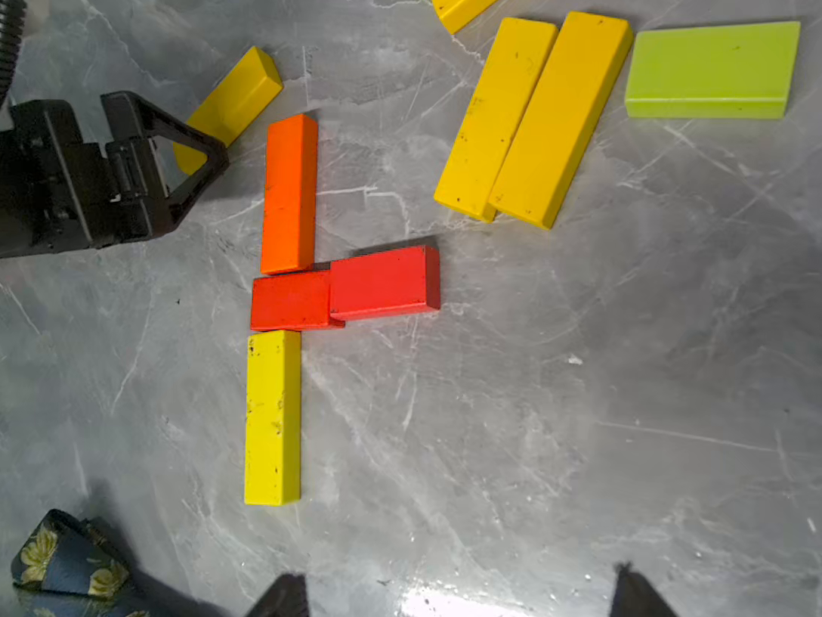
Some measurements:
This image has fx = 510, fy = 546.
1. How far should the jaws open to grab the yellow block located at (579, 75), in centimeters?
3.1 centimeters wide.
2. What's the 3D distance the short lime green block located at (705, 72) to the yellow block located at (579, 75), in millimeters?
Roughly 50 millimeters.
